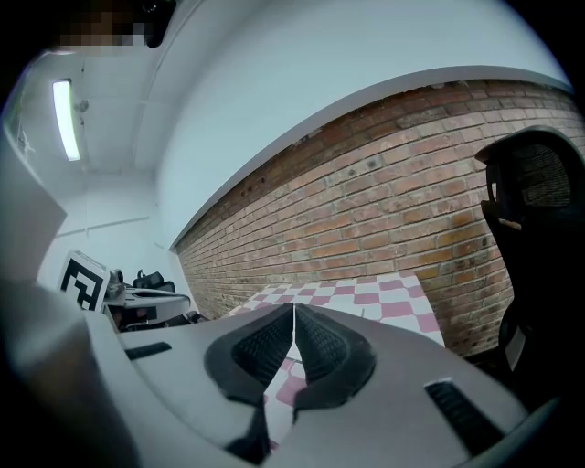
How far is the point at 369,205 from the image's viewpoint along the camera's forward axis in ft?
1.639

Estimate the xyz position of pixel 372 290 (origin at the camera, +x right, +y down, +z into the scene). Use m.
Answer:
(0.286, 0.204, 0.445)

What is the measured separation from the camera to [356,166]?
1.634 ft

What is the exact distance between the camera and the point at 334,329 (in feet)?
0.214

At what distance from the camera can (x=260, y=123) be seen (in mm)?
530

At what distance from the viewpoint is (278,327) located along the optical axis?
0.082 m

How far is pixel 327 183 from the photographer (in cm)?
57.2

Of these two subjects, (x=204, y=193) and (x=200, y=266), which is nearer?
(x=204, y=193)

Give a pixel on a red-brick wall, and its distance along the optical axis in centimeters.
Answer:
[385, 220], 47.9 centimeters

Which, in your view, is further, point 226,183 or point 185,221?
point 185,221

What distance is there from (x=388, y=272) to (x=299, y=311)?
0.567m

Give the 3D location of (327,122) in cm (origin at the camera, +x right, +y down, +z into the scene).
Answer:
(13.8, -46.0, 47.1)

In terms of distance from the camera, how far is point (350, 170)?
51.2 cm

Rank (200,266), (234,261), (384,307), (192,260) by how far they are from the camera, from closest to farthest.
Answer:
1. (384,307)
2. (234,261)
3. (200,266)
4. (192,260)

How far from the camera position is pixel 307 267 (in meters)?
0.698

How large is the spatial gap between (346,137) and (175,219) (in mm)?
1886

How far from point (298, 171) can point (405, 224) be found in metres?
0.518

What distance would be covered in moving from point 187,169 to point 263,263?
42.91 inches
